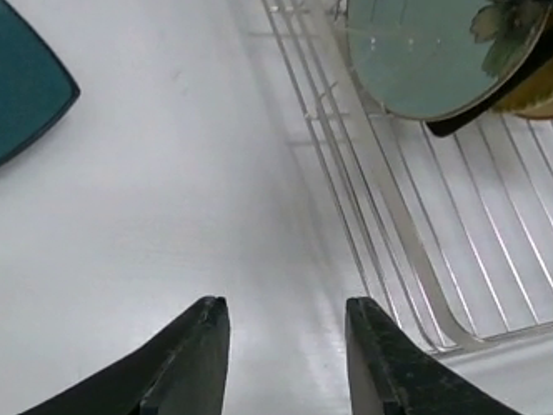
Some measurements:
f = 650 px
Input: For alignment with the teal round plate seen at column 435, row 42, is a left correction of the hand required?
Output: no
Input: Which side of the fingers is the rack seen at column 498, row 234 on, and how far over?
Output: 16.3 cm to the right
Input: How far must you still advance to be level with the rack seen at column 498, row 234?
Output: 25.9 cm
